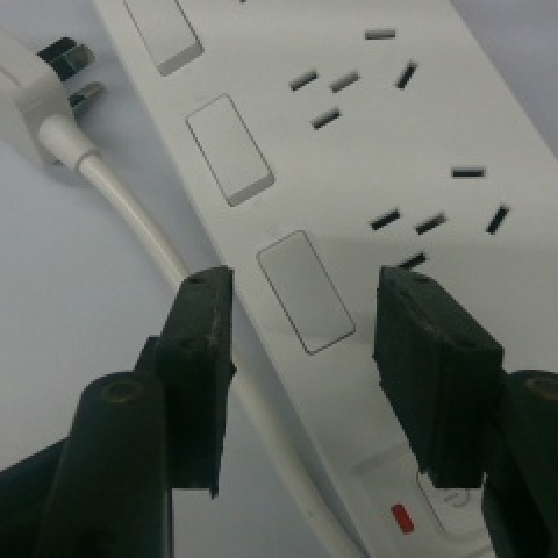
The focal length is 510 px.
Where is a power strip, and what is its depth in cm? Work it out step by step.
Position in the image: (363, 161)
Edges: (247, 313), (555, 160)
Apparent span = sqrt((555 - 247)**2 + (313 - 160)**2) = 344 px
Real span ~ 8.4 cm
Distance from the camera = focal length * real span / apparent span = 510 * 8.4 / 344 = 12.5 cm
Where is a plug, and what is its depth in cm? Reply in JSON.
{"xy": [12, 75], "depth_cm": 14.0}
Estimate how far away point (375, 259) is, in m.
0.126
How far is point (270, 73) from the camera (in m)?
0.137
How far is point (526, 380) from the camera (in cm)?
7.1
